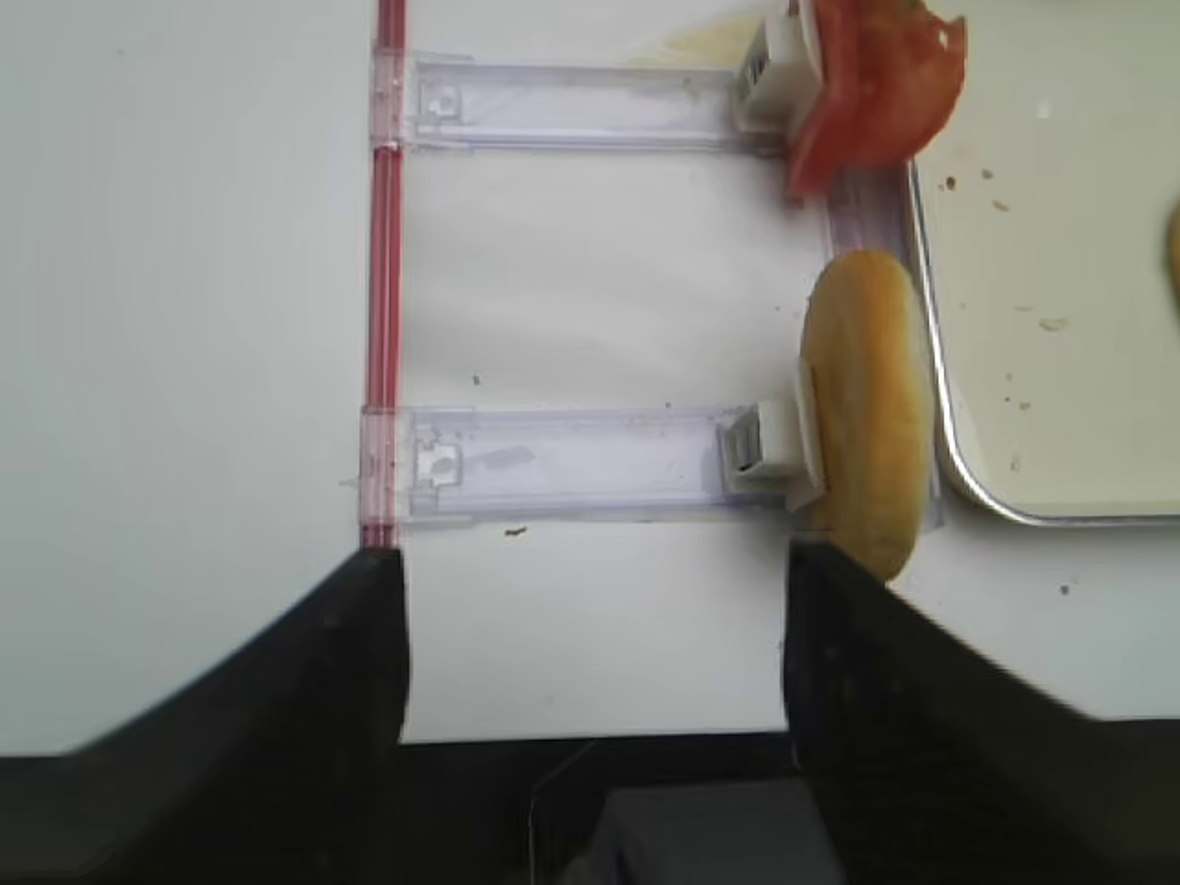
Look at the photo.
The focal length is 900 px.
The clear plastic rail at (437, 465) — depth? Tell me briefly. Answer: 0.299 m or so.
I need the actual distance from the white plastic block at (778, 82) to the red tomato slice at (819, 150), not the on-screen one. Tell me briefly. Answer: I get 0.032 m.
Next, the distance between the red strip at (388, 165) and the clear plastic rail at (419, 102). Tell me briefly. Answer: Straight line: 0.028 m.
